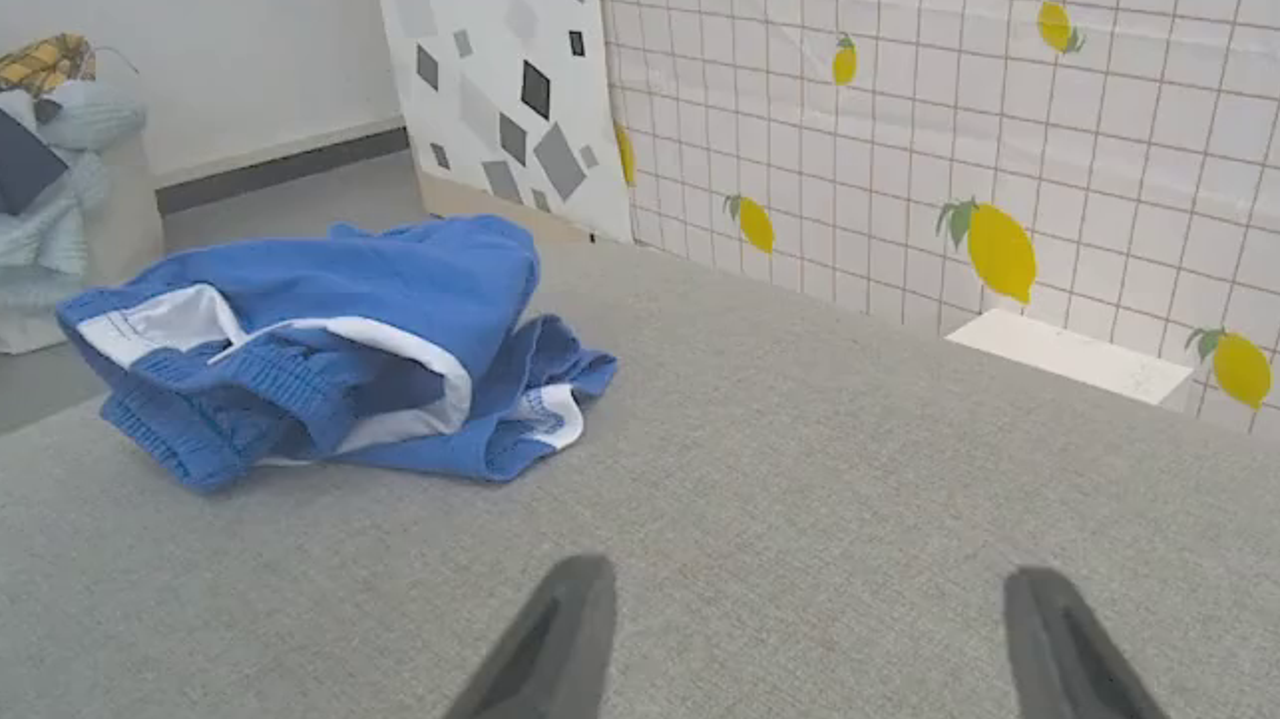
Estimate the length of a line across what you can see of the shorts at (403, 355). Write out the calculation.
Actual size ≈ 18.2 cm
Edges: (103, 380), (577, 341)
Size in pixels = √((577 - 103)² + (380 - 341)²) = 476 px
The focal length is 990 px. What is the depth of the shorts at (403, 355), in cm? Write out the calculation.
Distance from the camera = focal length · actual size / size in pixels = 990 · 18.2 / 476 = 37.9 cm
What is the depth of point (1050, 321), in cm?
98.9
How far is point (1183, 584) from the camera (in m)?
0.320
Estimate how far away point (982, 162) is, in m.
0.957
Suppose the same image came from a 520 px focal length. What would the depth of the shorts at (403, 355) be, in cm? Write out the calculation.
Distance from the camera = focal length · actual size / size in pixels = 520 · 18.2 / 476 = 19.9 cm
